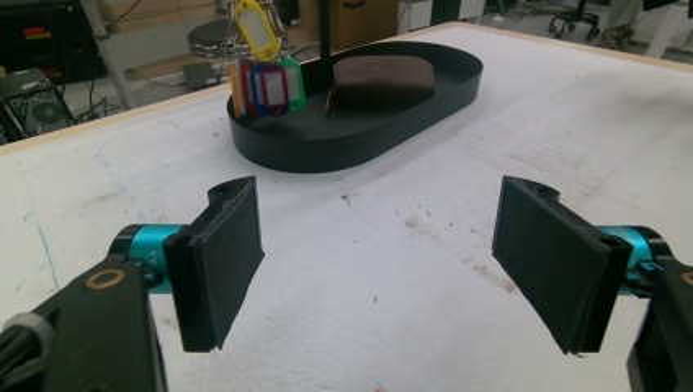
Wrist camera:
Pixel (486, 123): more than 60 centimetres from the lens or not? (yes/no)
no
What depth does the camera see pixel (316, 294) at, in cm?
Somewhere near 18.7 centimetres.
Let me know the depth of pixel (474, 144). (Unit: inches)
That's 12.1 inches.
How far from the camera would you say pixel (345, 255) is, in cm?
Its depth is about 20.8 centimetres.
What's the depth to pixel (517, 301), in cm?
It's about 18.2 centimetres away.
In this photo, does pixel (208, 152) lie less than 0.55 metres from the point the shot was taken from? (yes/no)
yes
